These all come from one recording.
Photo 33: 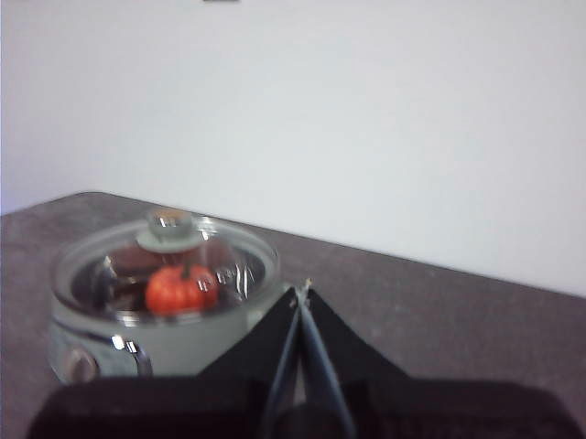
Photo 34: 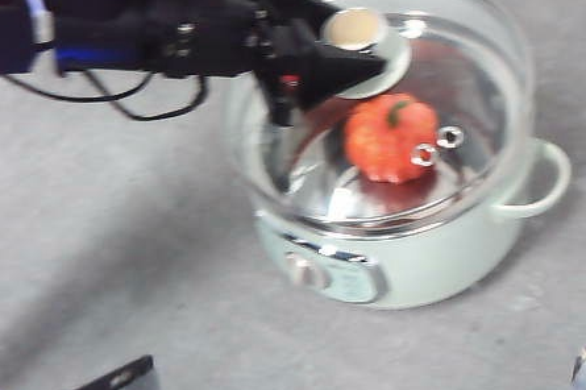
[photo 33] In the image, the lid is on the left.
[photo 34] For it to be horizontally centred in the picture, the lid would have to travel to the left.
